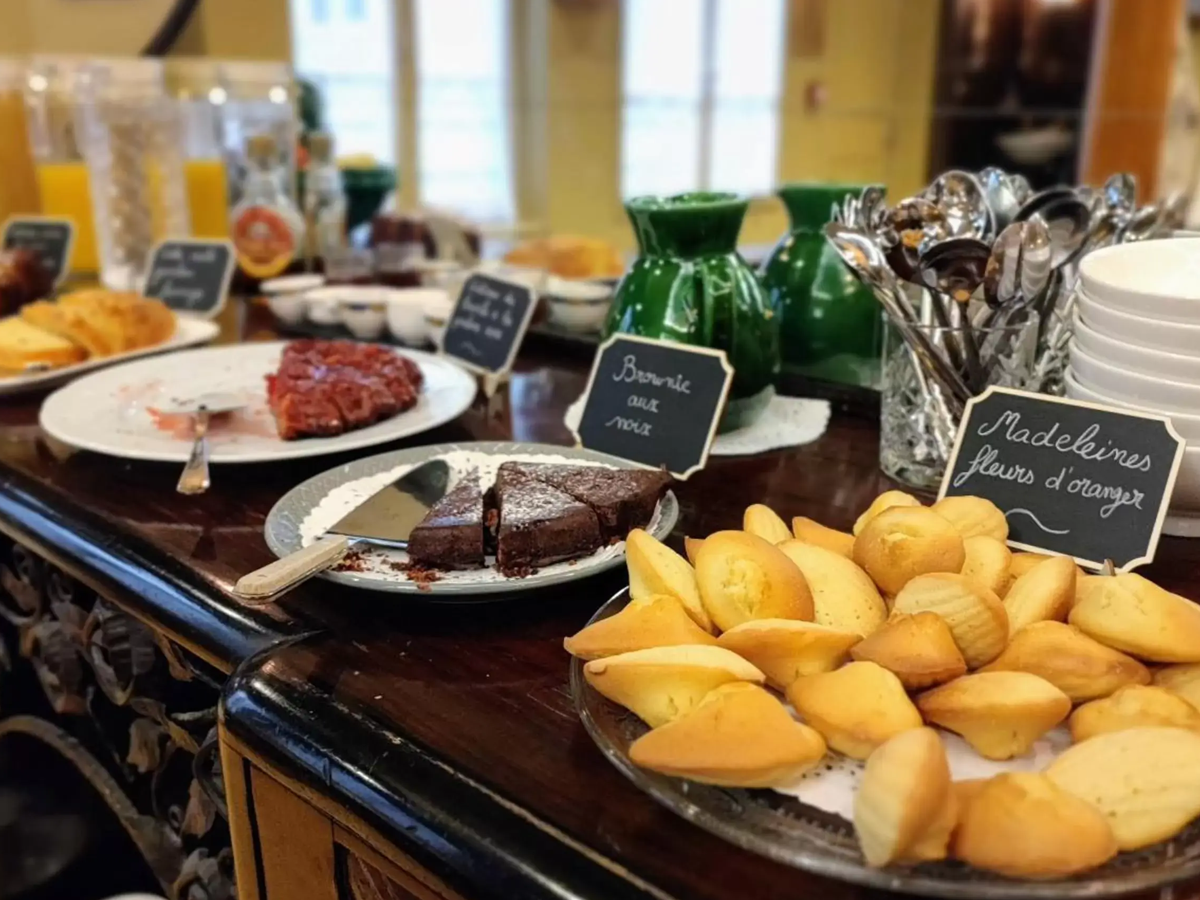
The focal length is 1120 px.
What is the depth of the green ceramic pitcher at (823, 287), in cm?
101.0
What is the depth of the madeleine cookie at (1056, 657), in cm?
45.4
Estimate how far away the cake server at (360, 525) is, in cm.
64.0
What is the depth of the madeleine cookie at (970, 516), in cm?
59.1
